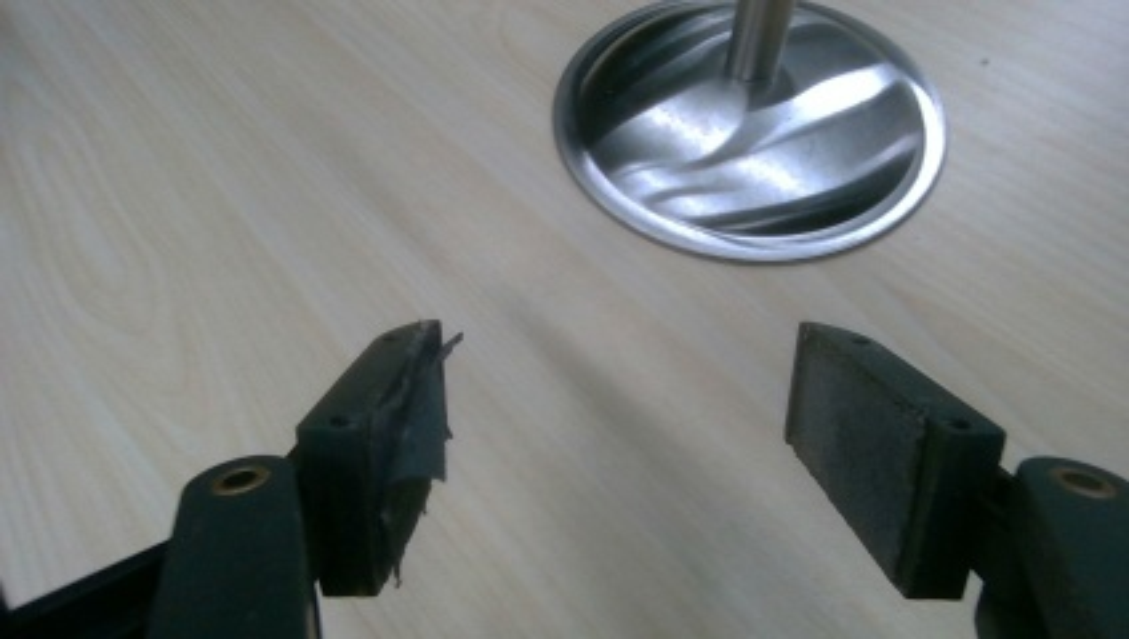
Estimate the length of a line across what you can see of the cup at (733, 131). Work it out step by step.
Actual size ≈ 14.5 cm
Edges: (555, 131), (943, 131)
Size in the image = 943 - 555 = 388 px
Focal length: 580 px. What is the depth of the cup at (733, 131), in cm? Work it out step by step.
Depth = focal length · actual size / size in the image = 580 · 14.5 / 388 = 21.7 cm
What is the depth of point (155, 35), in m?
0.27
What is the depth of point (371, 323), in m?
0.19
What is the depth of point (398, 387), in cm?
7.9
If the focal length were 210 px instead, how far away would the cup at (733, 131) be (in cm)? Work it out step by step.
Depth = focal length · actual size / size in the image = 210 · 14.5 / 388 = 7.8 cm
